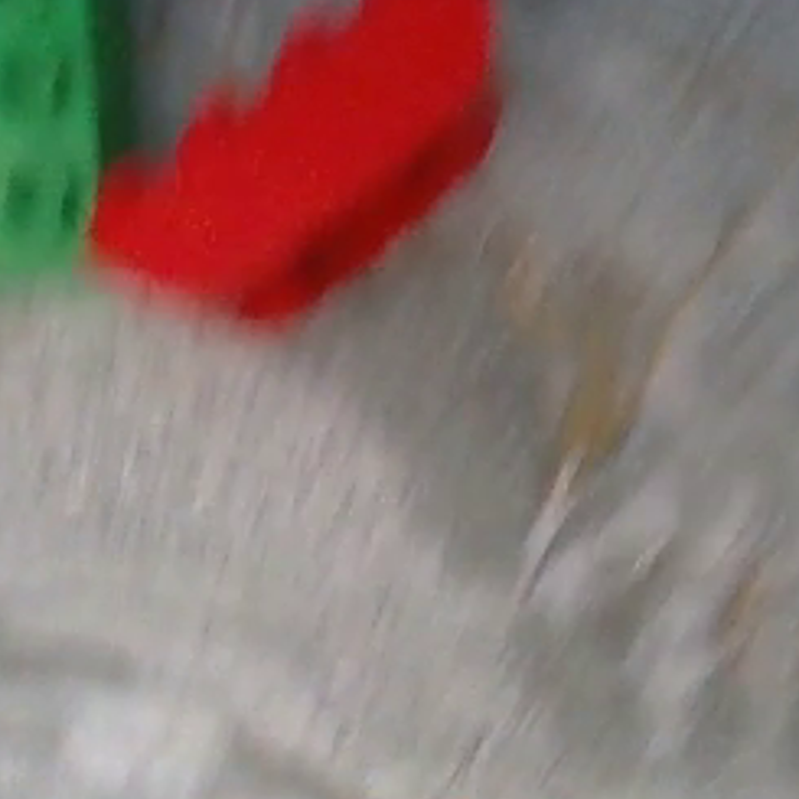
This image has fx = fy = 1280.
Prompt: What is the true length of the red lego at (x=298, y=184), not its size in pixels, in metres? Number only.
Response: 0.054

